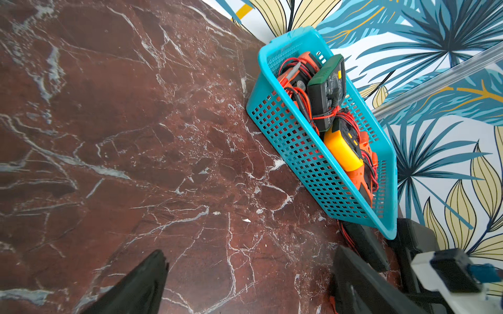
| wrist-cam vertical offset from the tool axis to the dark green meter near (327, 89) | Up by 5 cm |
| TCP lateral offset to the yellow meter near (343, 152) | Right by 15 cm |
